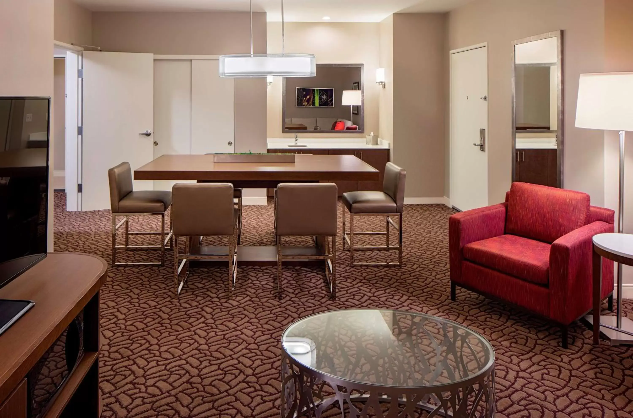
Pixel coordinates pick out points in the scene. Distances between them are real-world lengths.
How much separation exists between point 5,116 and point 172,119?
5.75 metres

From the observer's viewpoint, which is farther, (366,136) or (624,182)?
(366,136)

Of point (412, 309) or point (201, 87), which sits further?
point (201, 87)

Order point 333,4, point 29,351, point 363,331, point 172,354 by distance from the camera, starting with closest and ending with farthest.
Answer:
1. point 29,351
2. point 363,331
3. point 172,354
4. point 333,4

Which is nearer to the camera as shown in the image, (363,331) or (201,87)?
(363,331)

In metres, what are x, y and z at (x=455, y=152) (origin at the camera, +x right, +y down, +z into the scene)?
(1.80, -0.73, 7.09)

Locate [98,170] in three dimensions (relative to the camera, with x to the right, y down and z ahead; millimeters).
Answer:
(-2773, -491, 6918)

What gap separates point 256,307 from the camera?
358 cm

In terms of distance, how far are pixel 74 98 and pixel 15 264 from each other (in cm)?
566

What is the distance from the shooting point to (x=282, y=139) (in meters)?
8.18

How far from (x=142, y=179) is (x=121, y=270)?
0.91 meters

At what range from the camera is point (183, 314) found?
11.3 feet

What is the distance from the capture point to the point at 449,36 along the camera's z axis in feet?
23.1

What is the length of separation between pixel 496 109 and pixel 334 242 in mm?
2846

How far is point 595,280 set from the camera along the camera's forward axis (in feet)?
9.56

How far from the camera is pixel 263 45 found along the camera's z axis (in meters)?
7.16

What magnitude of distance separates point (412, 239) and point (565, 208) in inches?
87.1

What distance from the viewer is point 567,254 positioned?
281 centimetres

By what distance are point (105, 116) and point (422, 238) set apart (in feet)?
14.0

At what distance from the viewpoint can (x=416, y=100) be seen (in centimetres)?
733

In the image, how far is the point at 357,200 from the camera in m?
4.45

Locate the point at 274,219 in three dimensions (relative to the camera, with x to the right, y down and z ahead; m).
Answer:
(-0.39, 0.09, 5.14)

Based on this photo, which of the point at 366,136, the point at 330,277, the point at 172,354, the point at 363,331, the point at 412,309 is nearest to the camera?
the point at 363,331
